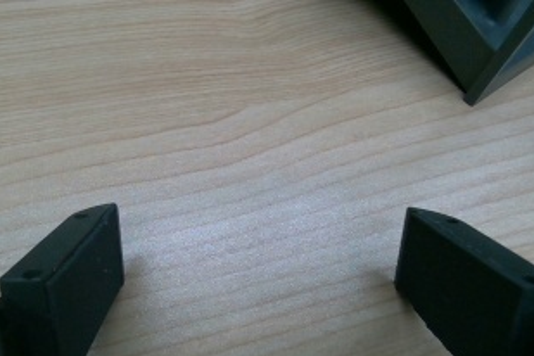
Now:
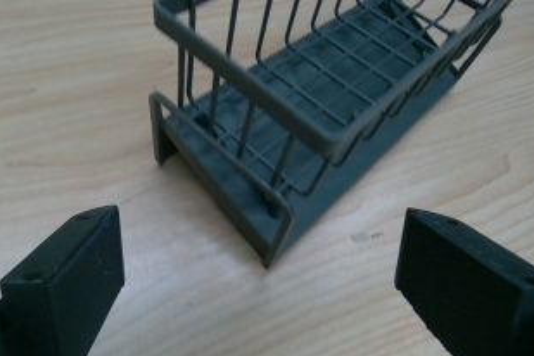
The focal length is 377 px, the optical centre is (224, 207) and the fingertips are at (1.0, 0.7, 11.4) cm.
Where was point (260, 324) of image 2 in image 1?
[468, 169]
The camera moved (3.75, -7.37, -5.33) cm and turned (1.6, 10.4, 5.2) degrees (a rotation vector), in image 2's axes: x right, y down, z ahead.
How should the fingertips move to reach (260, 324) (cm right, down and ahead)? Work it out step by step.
In image 1: (468, 169)
Lens distortion: small
With the camera's turn undone = (468, 169) rotated by (-1.6, -10.4, -5.2) degrees = (376, 166)
Disparity in y = 166 - 324 = -158 px
Pixels from centre = 166 - 207 = -41 px
Depth = (focal length * move down - pixels from centre * move ahead) / disparity = (377 * (-7.37) - (-41) * (-5.33)) / (-158) = (-2778.49 - 218.53) / (-158) = -2997.02 / (-158) = 19.0 cm
Right of the camera = (x - centre x) * depth / focal length = (260 - 224) * 19.0 / 377 = 1.8 cm
Down from the camera = (y - centre y) * depth / focal length = (324 - 207) * 19.0 / 377 = 5.9 cm
From the fingertips = (right, down, depth) - fingertips = (1.8, 5.9, 19.0) - (1.0, 0.7, 11.4) = (0.8, 5.2, 7.6) cm
Between the fingers? no
